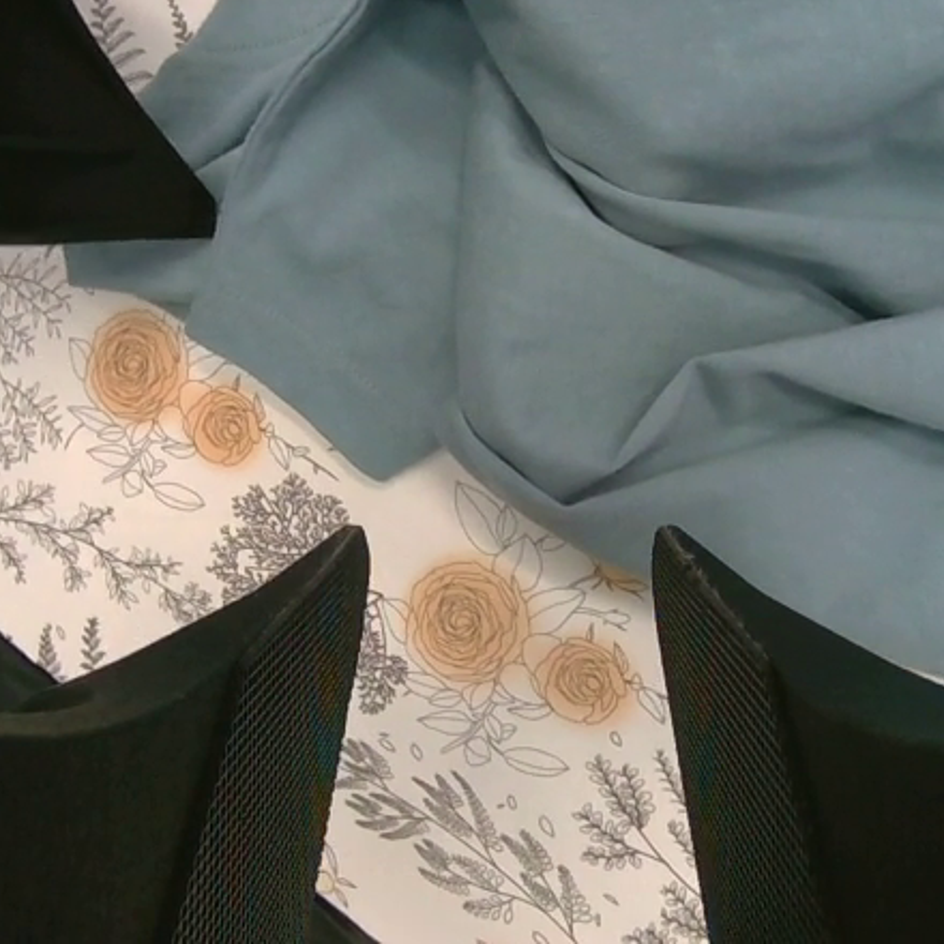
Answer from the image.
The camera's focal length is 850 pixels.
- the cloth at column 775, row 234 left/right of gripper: right
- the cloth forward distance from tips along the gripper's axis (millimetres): 93
